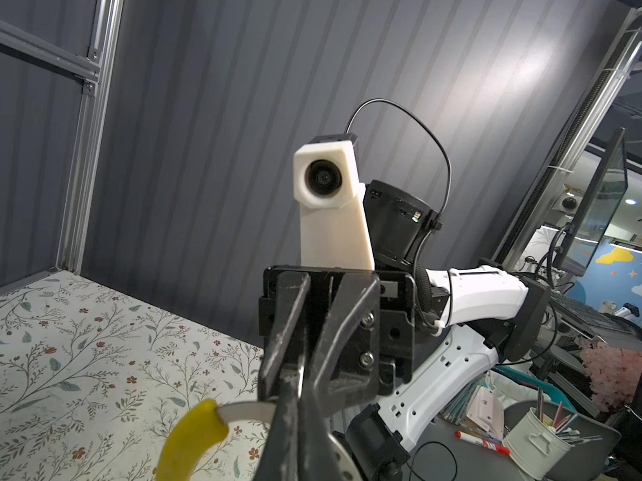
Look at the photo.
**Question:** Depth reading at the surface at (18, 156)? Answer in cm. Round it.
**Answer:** 48

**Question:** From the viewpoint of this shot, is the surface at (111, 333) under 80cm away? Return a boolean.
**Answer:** True

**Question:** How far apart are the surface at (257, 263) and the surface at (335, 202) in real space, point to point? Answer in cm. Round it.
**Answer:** 56

